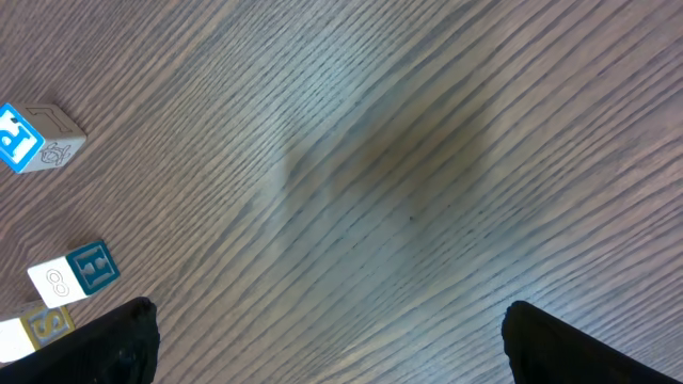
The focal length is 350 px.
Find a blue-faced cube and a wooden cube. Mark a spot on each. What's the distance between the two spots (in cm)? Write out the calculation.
Blue-faced cube: pixel (41, 137), depth ≈ 20.3 cm
Wooden cube: pixel (34, 324), depth ≈ 23.9 cm
Gap across the image ≈ 13.0 cm
Depth gap = 23.9 − 20.3 = 3.6 cm
Total distance = √(gap across the image² + depth gap²) = √(13.0² + 3.6²) = 13.5 cm
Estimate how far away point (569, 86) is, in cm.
18.8
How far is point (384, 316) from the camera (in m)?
0.230
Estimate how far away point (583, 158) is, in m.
0.195
